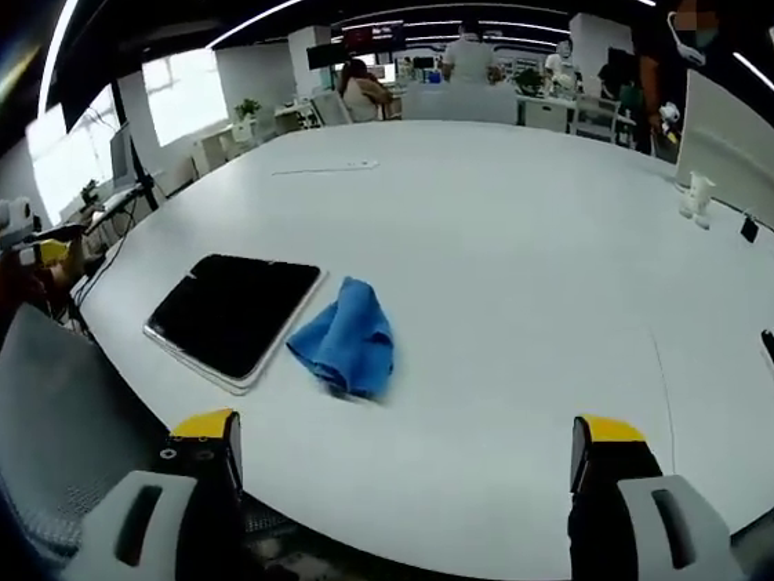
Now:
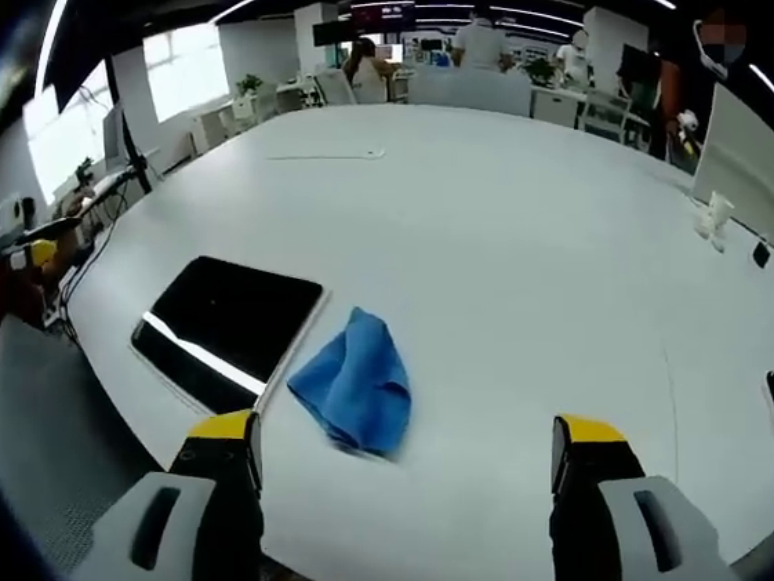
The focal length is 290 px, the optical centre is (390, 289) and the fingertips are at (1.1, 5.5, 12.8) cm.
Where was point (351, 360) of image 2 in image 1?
[341, 317]
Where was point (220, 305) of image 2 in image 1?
[228, 291]
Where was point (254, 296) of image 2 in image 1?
[259, 281]
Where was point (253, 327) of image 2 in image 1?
[257, 305]
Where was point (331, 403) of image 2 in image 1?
[324, 348]
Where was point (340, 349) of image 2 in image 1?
[332, 312]
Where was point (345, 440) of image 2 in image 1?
[335, 380]
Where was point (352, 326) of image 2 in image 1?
[343, 291]
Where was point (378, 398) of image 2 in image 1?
[365, 347]
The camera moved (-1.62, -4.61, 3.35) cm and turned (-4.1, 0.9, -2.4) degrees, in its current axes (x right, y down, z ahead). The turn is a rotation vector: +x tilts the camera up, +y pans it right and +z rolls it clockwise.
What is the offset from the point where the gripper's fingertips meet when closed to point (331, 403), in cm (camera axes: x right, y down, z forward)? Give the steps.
In image 1: (324, 348)
Lens distortion: too large to triangulate
Depth ≈ 17.3 cm
Right of the camera ≈ -3.7 cm
Down from the camera ≈ 7.3 cm
Offset = (right, down, depth) − fingertips = (-3.7, 7.3, 17.3) − (1.1, 5.5, 12.8) = (-4.8, 1.8, 4.5) cm
If I closed now, would that point be between the fingertips? no
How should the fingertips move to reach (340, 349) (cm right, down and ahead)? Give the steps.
In image 1: (332, 312)
Lens distortion: small
Without the rotation = (332, 312) rotated by (4.1, -0.9, 2.4) degrees = (327, 289)
Disparity in y = 289 − 349 = -60 px
Pixels from centre = 289 − 289 = 0 px
Depth = (focal length × move down − pixels from centre × move ahead) / disparity = (290 × (-4.61) − 0 × 3.35) / (-60) = (-1336.9 − 0) / (-60) = -1336.9 / (-60) = 22.3 cm
Right of the camera ≈ -4.0 cm
Down from the camera ≈ 4.8 cm
Offset = (right, down, depth) − fingertips = (-4.0, 4.8, 22.3) − (1.1, 5.5, 12.8) = (-5.1, -0.7, 9.5) cm
If I closed now, would that point be between the fingertips? no
